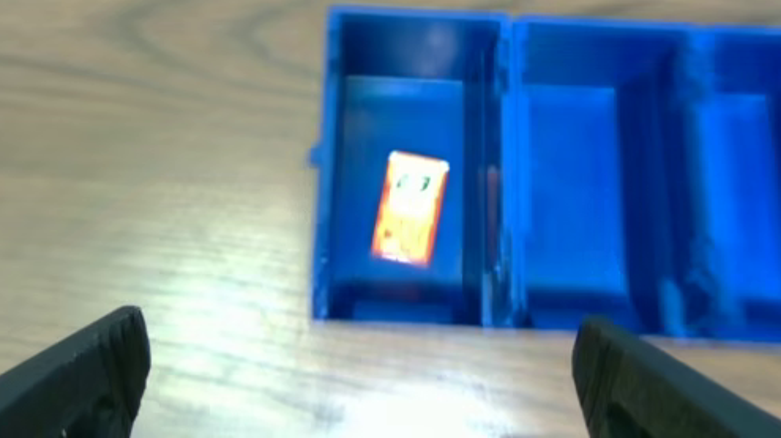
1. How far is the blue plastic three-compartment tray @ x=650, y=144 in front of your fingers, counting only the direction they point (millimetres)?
211 mm.
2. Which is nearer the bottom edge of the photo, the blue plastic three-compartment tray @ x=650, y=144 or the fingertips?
The fingertips.
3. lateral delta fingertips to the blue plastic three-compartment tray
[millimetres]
Right: 163 mm.
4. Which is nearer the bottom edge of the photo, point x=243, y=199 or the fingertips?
The fingertips.
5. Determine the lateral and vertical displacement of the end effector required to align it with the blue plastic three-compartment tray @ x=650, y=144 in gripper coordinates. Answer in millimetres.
Right: 163 mm, down: 53 mm.
